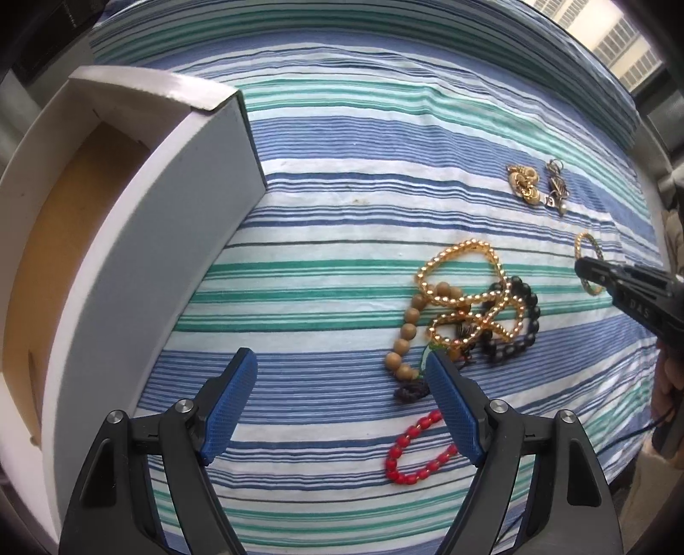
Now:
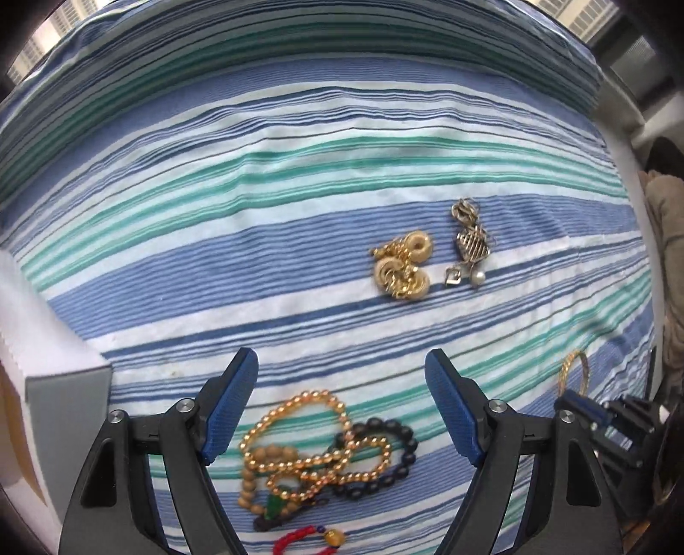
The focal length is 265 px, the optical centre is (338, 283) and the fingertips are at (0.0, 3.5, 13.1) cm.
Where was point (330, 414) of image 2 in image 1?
[487, 266]
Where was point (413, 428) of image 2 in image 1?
[537, 297]
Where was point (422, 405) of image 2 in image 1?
[539, 282]
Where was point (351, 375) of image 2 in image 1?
[499, 239]
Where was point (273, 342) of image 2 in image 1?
[454, 195]
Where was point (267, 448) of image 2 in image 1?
[438, 285]
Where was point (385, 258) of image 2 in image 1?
[516, 172]
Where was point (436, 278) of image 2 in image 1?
[541, 198]
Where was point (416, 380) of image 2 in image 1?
[534, 260]
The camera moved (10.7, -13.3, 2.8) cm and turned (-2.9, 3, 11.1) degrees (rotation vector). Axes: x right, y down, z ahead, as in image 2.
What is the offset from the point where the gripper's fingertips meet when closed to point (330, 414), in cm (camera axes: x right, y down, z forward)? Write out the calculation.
Same point in image 1: (487, 266)
Lens distortion: too large to triangulate
Depth by eye: about 16.3 cm
Right of the camera: about -0.6 cm
Down from the camera: about 8.8 cm
Offset = (right, down, depth) - fingertips = (-0.6, 8.8, 16.3) - (0.0, 3.5, 13.1) = (-0.6, 5.3, 3.2) cm
Between the fingers? no
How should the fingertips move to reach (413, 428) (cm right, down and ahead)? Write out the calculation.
Same point in image 1: (537, 297)
Lens distortion: too large to triangulate
Depth by eye: about 16.7 cm
Right of the camera: about 5.4 cm
Down from the camera: about 10.6 cm
Offset = (right, down, depth) - fingertips = (5.4, 10.6, 16.7) - (0.0, 3.5, 13.1) = (5.4, 7.1, 3.6) cm
Between the fingers? no
